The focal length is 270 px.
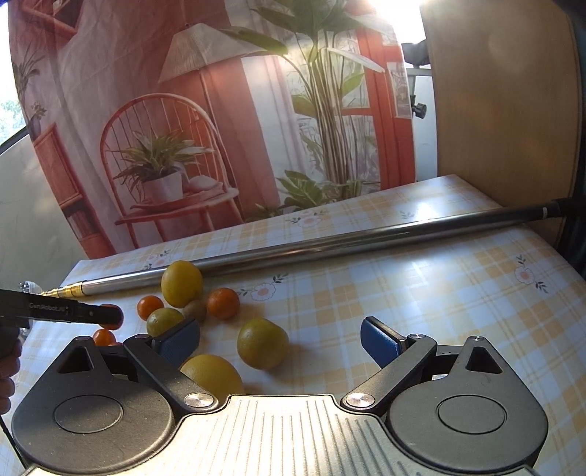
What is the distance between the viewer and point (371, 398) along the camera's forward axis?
0.196 feet

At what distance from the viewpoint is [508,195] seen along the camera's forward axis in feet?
1.24

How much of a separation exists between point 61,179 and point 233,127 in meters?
0.68

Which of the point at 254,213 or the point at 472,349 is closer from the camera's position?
the point at 472,349

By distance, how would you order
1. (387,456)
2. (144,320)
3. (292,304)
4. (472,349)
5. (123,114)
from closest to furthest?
(387,456) → (472,349) → (292,304) → (144,320) → (123,114)

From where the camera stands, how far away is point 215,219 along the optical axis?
807mm

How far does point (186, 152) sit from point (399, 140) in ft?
1.86

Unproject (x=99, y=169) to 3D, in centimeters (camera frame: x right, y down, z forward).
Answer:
(-58.9, -27.9, 71.4)

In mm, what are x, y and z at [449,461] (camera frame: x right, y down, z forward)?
(33, 40, 34)

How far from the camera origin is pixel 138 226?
2.781 feet

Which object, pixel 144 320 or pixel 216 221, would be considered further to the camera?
pixel 216 221

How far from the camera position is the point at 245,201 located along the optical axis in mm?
776

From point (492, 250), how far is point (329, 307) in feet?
0.75

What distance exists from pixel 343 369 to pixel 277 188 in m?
0.60

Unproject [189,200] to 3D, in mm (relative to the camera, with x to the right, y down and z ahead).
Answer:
(-271, -164, 775)

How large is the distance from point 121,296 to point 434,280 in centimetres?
45.3

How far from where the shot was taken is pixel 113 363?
2.94 inches

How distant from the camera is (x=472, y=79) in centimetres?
32.1

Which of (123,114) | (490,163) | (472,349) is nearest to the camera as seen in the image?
(472,349)

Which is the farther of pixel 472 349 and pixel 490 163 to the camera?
pixel 490 163

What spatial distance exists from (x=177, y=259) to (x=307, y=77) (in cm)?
49.9

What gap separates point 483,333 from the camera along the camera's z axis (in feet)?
0.65

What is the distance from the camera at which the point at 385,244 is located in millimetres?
326
